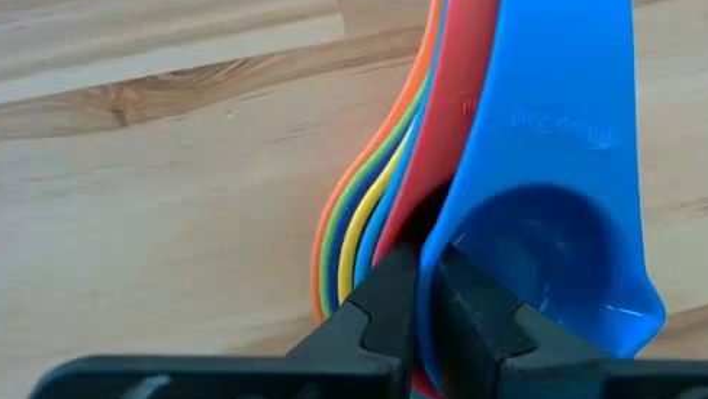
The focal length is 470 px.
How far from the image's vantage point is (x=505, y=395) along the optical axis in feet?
0.187

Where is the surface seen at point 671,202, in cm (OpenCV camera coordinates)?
(13.0, 0.1, 18.3)

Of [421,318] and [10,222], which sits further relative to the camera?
[10,222]

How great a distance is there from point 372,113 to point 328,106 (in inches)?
0.63

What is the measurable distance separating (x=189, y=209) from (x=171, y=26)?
63mm

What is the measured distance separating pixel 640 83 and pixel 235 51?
0.156 metres

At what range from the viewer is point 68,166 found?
6.50 inches

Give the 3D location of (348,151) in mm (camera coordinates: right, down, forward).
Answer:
(-2, -17, 171)

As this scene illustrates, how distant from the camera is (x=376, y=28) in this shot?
168 millimetres

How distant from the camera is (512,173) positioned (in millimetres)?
96

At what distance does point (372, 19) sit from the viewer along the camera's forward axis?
0.167m

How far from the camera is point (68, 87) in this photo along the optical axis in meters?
0.163

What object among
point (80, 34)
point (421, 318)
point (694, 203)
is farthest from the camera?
point (694, 203)

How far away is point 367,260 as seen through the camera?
0.367ft

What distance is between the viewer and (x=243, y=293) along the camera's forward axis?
174 mm

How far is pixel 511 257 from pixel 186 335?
121 millimetres

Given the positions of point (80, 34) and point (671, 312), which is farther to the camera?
point (671, 312)
